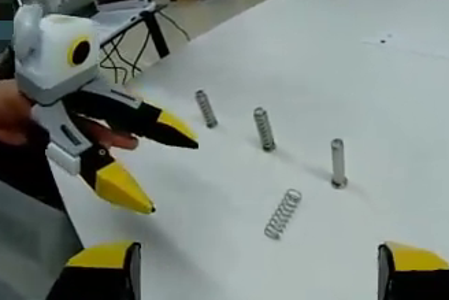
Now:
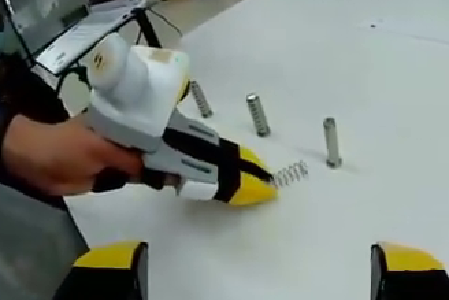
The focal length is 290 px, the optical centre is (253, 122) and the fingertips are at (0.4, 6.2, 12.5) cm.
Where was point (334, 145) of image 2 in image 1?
[341, 166]
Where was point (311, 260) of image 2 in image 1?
[314, 280]
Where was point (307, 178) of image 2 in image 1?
[312, 197]
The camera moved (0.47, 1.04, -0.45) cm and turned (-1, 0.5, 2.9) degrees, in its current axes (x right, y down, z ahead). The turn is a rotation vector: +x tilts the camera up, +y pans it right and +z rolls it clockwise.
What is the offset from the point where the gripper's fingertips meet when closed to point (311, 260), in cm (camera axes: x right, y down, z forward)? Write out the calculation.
In image 1: (314, 280)
Lens distortion: too large to triangulate
Estimated depth ≈ 22.1 cm
Right of the camera ≈ 4.9 cm
Down from the camera ≈ 11.7 cm
Offset = (right, down, depth) − fingertips = (4.9, 11.7, 22.1) − (0.4, 6.2, 12.5) = (4.5, 5.5, 9.6) cm
Would closing now pinch that exact spot? no
